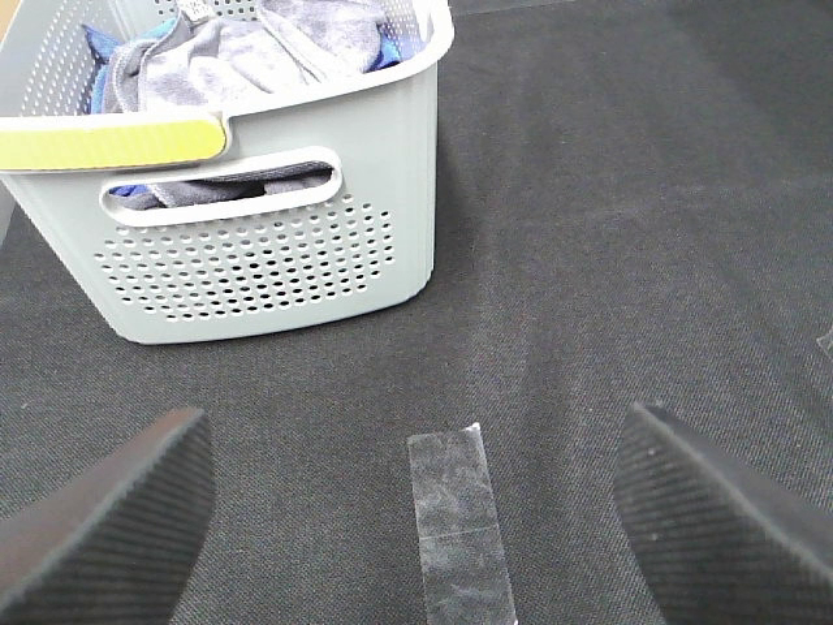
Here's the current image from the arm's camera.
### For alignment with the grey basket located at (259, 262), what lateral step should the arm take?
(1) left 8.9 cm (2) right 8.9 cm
(1) left 8.9 cm

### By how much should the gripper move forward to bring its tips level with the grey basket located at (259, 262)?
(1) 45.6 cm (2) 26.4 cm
(2) 26.4 cm

